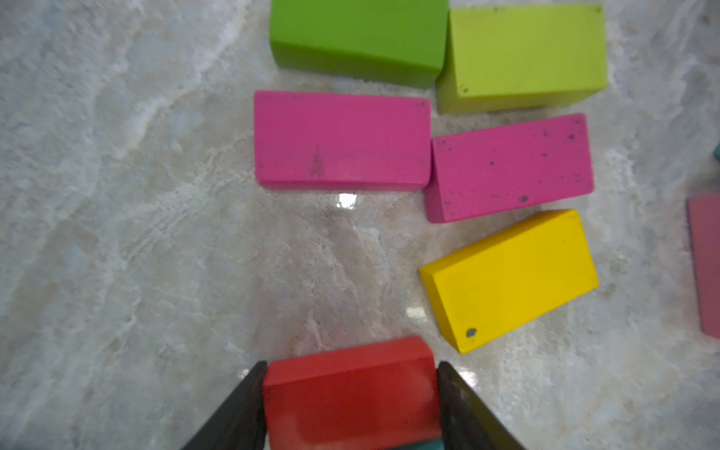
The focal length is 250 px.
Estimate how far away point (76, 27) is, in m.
0.090
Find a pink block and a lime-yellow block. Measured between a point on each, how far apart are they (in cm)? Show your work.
Pink block: at (331, 141), depth ≈ 8.4 cm
Lime-yellow block: at (526, 57), depth ≈ 9.0 cm
Difference in the image plane ≈ 7.6 cm
Depth difference = 9.0 - 8.4 = 0.6 cm
Distance = √(difference in the image plane² + depth difference²) = √(7.6² + 0.6²) = 7.6 cm
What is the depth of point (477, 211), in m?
0.090
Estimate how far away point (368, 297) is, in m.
0.102
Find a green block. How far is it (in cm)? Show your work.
Pixel: (371, 39)
Edge pixels: (270, 44), (445, 44)
Size in the image = 445 - 270 = 175 px
Actual size ≈ 5.9 cm
Depth = focal length · actual size / size in the image = 250 · 5.9 / 175 = 8.4 cm
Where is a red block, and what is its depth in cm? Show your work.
Pixel: (351, 399)
Edge pixels: (265, 416), (437, 385)
Size in the image = √((437 - 265)² + (416 - 385)²) = 175 px
Actual size ≈ 5.9 cm
Depth = focal length · actual size / size in the image = 250 · 5.9 / 175 = 8.4 cm
